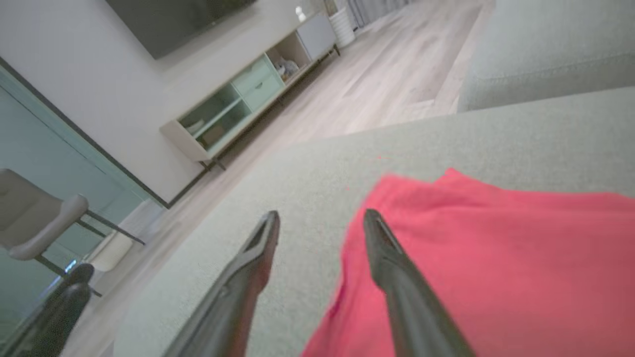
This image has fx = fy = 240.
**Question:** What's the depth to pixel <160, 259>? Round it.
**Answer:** 57 in.

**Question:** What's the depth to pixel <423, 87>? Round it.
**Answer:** 47 in.

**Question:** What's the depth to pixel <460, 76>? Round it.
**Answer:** 43 in.

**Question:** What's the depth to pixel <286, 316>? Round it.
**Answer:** 8 in.

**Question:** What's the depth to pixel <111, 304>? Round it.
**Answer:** 54 in.

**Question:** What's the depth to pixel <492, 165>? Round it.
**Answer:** 8 in.

